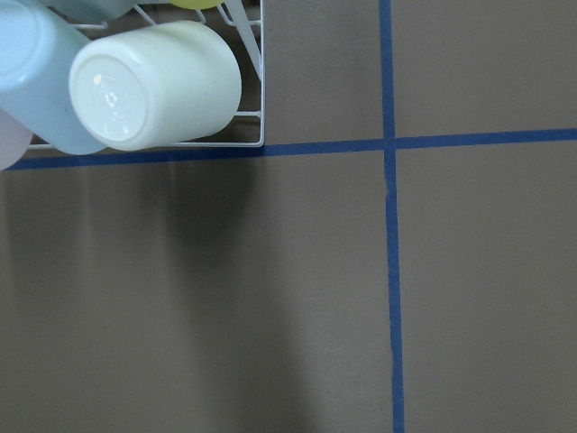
The spot at pixel <543, 87> is at a depth of thirty-five centimetres.
The camera depth at the spot at pixel <480, 337> is thirty-six centimetres.
Taking depth into account, the spot at pixel <500, 400> and the spot at pixel <118, 309> are thirty-five centimetres apart.
Measured point to point, the spot at pixel <101, 159> and the spot at pixel <480, 337> are thirty-seven centimetres apart.
Between the spot at pixel <31, 345> and the spot at pixel <143, 76>, the distance is thirty-one centimetres.
